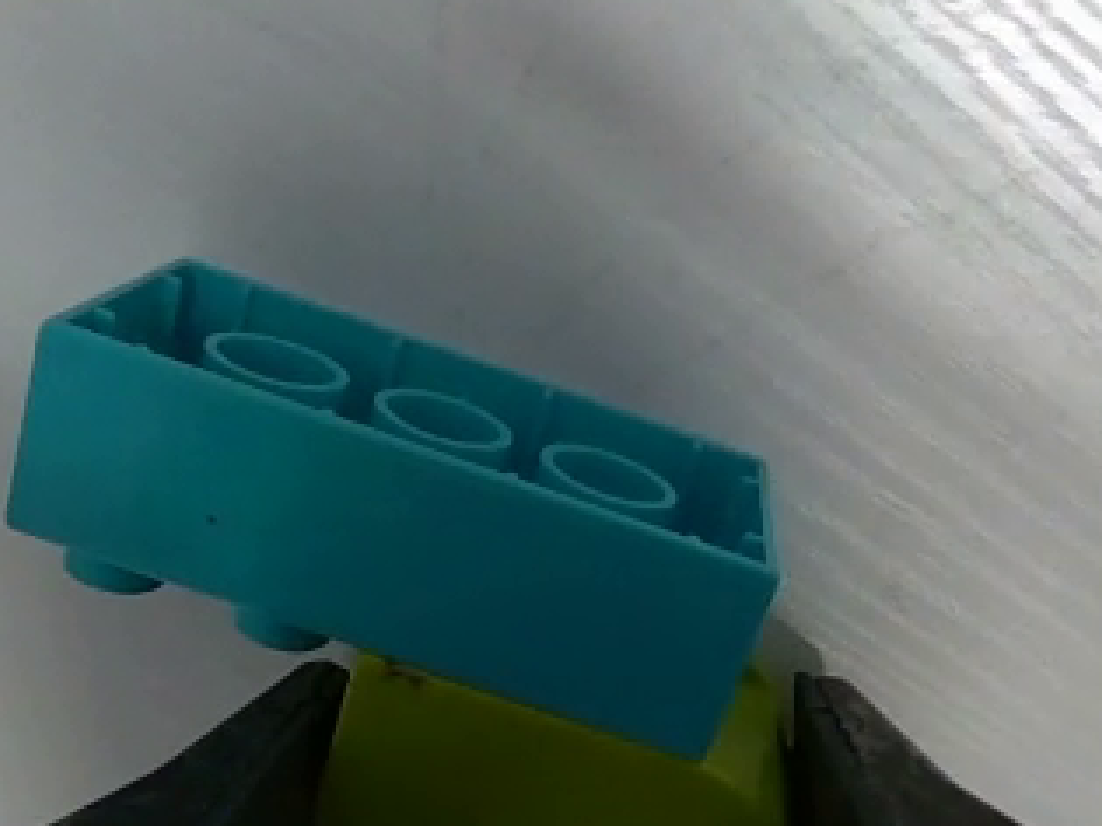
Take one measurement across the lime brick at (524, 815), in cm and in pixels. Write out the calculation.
True size ≈ 4.3 cm
Edge pixels: (319, 808), (784, 824)
Size in the image = √((784 - 319)² + (824 - 808)²) = 465 px
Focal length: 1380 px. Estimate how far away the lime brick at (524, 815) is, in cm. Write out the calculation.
Distance from the camera = focal length × true size / size in the image = 1380 × 4.3 / 465 = 12.8 cm
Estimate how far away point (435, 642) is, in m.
0.12
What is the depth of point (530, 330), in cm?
13.8
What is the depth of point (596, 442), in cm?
13.4
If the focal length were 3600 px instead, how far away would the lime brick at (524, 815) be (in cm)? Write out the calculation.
Distance from the camera = focal length × true size / size in the image = 3600 × 4.3 / 465 = 33.3 cm
